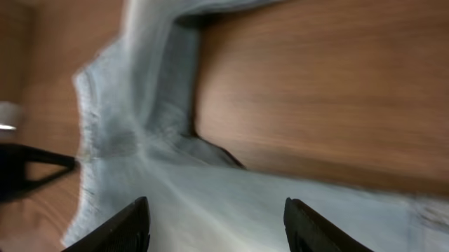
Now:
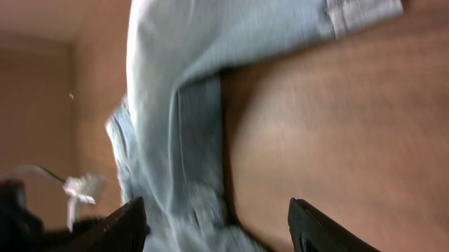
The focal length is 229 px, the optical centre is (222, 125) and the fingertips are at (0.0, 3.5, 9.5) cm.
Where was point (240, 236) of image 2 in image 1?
[201, 144]
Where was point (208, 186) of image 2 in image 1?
[179, 107]
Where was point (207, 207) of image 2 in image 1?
[176, 122]
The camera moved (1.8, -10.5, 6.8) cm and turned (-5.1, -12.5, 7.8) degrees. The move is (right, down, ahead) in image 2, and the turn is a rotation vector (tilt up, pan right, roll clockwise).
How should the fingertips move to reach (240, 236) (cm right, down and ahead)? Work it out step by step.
Match in image 1: (201, 144)
Lens distortion: small
Corrected for the turn = (201, 144) rotated by (5.1, 12.5, -7.8) degrees = (252, 123)
Disparity in y = 123 - 236 = -113 px
Pixels from centre = 123 - 125 = -2 px
Depth = (focal length * move down - pixels from centre * move ahead) / disparity = (229 * (-10.5) - (-2) * 6.8) / (-113) = (-2404.5 - (-13.6)) / (-113) = -2390.9 / (-113) = 21.2 cm
Right of the camera = (x - centre x) * depth / focal length = (240 - 222) * 21.2 / 229 = 1.7 cm
Down from the camera = (y - centre y) * depth / focal length = (236 - 125) * 21.2 / 229 = 10.3 cm
Offset = (right, down, depth) - fingertips = (1.7, 10.3, 21.2) - (0.0, 3.5, 9.5) = (1.7, 6.8, 11.7) cm
If I closed now, would that point be between the fingertips? no
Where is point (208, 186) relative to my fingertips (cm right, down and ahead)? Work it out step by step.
Match in image 1: (179, 107)
Lens distortion: small
Corrected for the turn = (179, 107) rotated by (5.1, 12.5, -7.8) degrees = (226, 89)
Disparity in y = 89 - 186 = -97 px
Pixels from centre = 89 - 125 = -36 px
Depth = (focal length * move down - pixels from centre * move ahead) / disparity = (229 * (-10.5) - (-36) * 6.8) / (-97) = (-2404.5 - (-244.8)) / (-97) = -2159.7 / (-97) = 22.3 cm
Right of the camera = (x - centre x) * depth / focal length = (208 - 222) * 22.3 / 229 = -1.4 cm
Down from the camera = (y - centre y) * depth / focal length = (186 - 125) * 22.3 / 229 = 5.9 cm
Offset = (right, down, depth) - fingertips = (-1.4, 5.9, 22.3) - (0.0, 3.5, 9.5) = (-1.4, 2.4, 12.8) cm
If I closed now, would that point be between the fingertips? no
